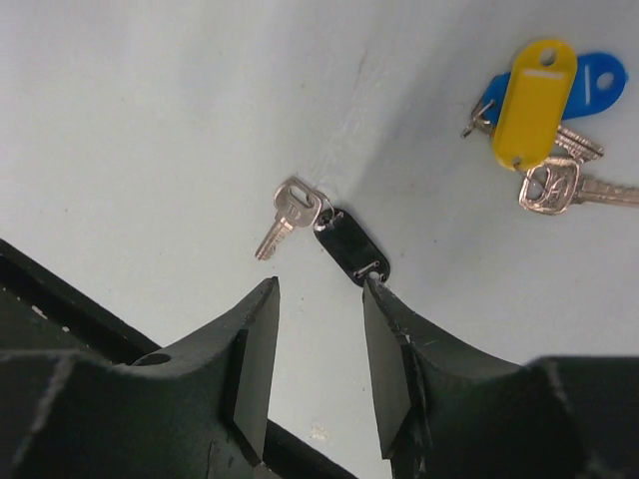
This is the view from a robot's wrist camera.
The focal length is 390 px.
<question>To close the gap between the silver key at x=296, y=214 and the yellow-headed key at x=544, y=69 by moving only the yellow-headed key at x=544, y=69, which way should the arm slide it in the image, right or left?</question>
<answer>Left</answer>
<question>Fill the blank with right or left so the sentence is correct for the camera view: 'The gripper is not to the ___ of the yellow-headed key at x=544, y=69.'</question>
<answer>Right</answer>
